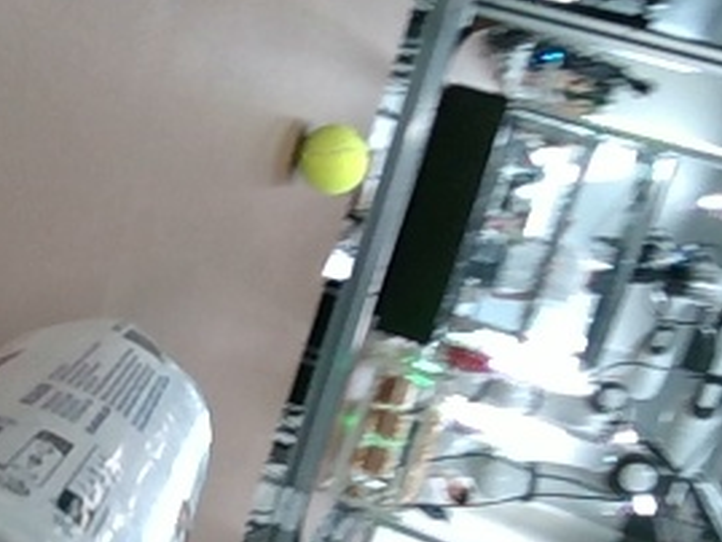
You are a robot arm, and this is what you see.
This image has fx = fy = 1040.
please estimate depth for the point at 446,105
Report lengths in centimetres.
I'd estimate 202.5 centimetres.
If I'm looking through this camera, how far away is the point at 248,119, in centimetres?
About 82.9 centimetres.
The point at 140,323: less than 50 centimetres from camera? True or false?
False
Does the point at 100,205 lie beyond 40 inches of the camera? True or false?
False
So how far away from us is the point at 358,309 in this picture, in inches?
It's about 81.6 inches away.
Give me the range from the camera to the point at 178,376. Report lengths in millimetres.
The point at 178,376 sits about 282 millimetres away.
